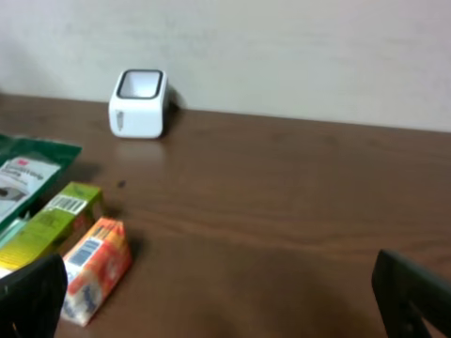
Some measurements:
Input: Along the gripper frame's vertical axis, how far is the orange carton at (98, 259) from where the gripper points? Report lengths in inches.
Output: down 3.7
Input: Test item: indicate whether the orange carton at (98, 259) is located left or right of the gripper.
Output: left
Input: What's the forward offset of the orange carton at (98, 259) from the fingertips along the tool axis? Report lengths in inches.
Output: 4.5
